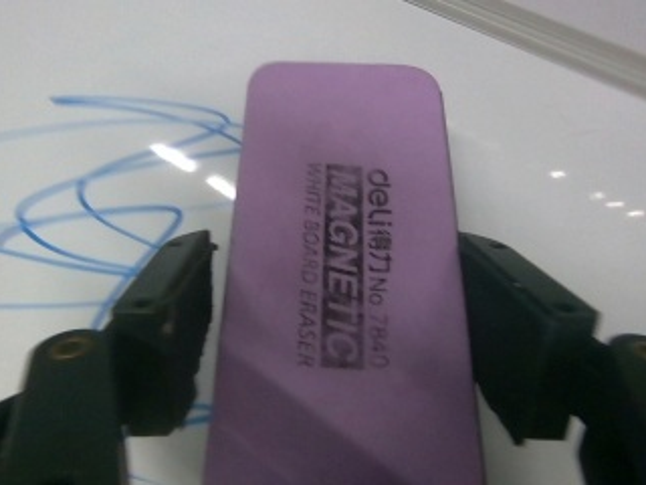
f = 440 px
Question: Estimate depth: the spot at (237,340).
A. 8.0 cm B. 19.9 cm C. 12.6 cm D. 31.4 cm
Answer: A

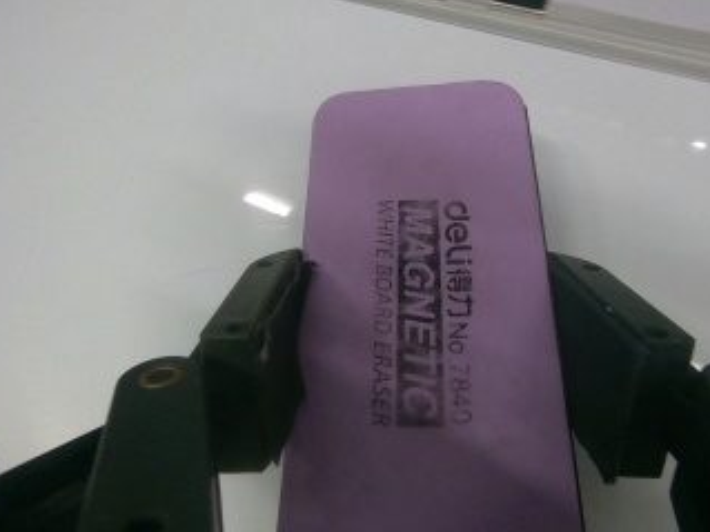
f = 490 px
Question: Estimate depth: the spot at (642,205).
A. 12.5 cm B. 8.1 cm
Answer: A

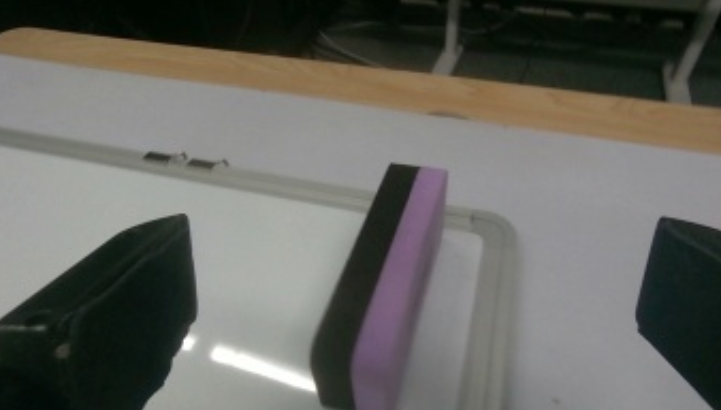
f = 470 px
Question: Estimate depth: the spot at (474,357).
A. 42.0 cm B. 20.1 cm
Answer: B

